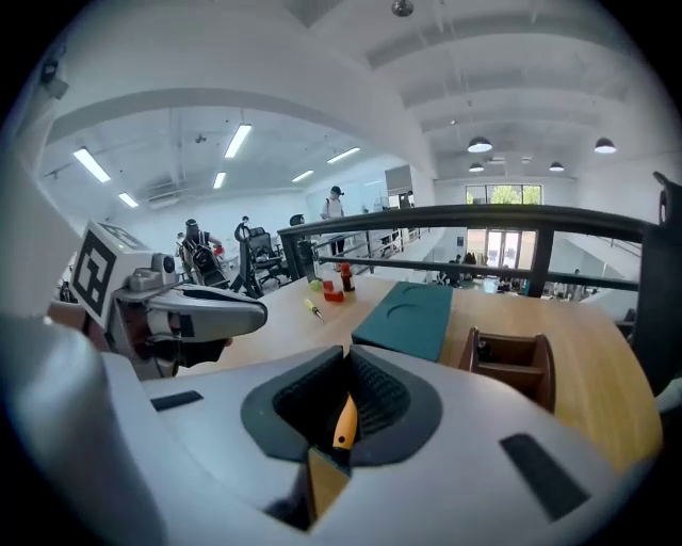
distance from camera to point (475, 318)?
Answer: 0.33 m
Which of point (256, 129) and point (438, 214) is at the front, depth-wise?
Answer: Point (438, 214)
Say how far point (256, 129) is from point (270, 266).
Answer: 3.12 m
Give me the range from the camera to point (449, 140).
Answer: 3.72 m
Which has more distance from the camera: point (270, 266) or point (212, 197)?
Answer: Point (212, 197)
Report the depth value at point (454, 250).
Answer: 5.68 m
